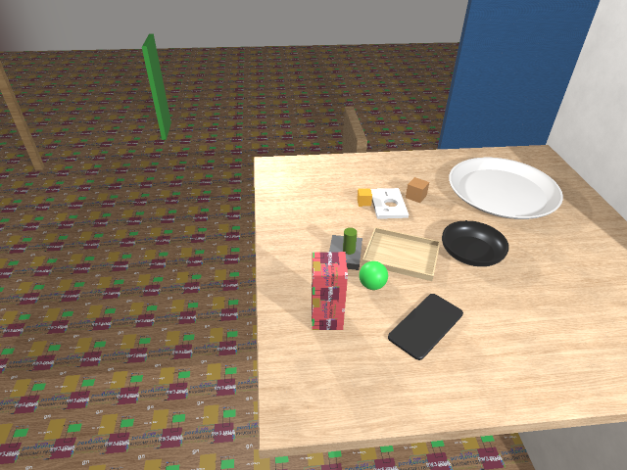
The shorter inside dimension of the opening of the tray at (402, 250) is 108 millimetres.
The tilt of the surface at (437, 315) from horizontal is 0°.
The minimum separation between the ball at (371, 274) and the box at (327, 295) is 57 millimetres.
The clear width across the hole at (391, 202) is 34 millimetres.
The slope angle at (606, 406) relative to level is 0°.
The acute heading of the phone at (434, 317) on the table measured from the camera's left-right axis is 46°.
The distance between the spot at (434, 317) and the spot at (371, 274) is 138 millimetres.
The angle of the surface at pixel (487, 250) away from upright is 89°.
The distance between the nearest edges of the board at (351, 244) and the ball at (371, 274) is 22 millimetres.
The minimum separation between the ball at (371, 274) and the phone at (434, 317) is 72 millimetres.
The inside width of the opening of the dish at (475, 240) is 132 millimetres.
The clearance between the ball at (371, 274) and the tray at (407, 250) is 26 millimetres.
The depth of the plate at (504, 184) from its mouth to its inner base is 21 millimetres.
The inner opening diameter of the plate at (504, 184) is 263 millimetres.
